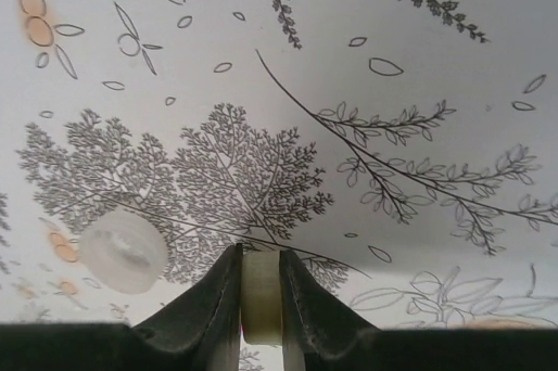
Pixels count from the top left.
> How far are you from the pale cap? Measure from the fingertips. (in inches) Just the number.
0.7
